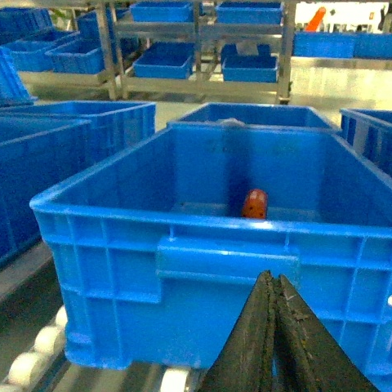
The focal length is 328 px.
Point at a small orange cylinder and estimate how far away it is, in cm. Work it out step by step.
Position in the image: (255, 204)
Opposite edges: (243, 203), (267, 204)
Size in pixels = √((267 - 243)² + (204 - 203)²) = 24 px
Physical size ≈ 4.5 cm
Distance from the camera = focal length × physical size / size in pixels = 328 × 4.5 / 24 = 61.5 cm
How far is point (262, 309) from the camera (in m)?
0.078
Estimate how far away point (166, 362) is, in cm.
31.3
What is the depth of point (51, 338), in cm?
35.6
